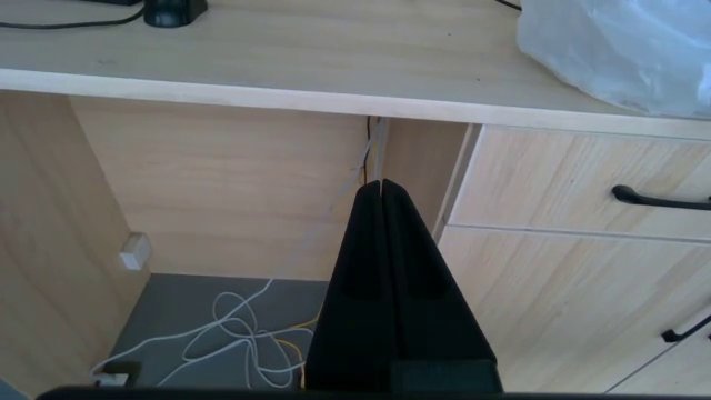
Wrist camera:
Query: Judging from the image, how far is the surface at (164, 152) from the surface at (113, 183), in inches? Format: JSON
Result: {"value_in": 7.2}
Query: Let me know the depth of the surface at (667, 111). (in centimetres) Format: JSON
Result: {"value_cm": 30.0}
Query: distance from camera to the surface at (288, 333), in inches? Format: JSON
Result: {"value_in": 42.8}
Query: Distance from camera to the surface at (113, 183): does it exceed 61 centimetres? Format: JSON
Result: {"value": true}
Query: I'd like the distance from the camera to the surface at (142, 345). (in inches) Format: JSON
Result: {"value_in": 40.2}
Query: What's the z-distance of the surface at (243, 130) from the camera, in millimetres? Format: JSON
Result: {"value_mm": 826}
